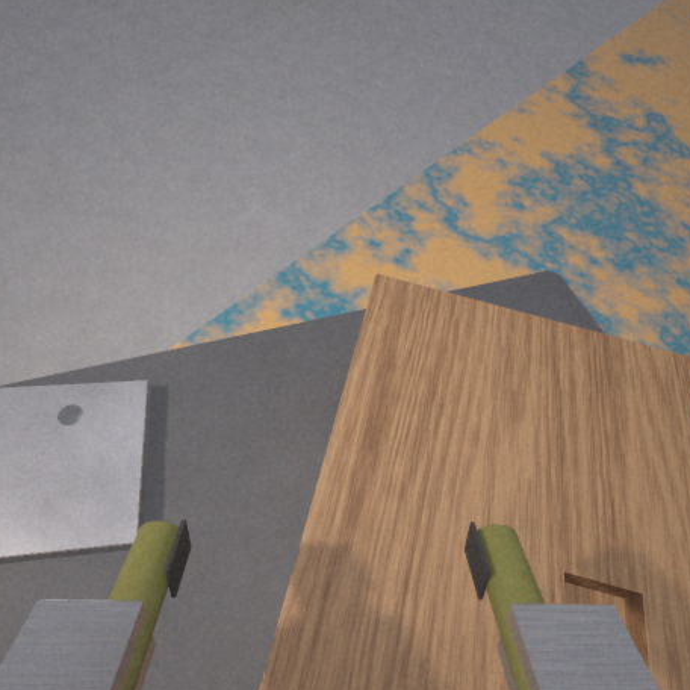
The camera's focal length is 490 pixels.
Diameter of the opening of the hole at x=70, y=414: 1.1 cm
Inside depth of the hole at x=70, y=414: 0.7 cm
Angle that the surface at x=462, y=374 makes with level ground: 0 degrees
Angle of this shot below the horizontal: 52 degrees
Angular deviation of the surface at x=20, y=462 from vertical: 90 degrees
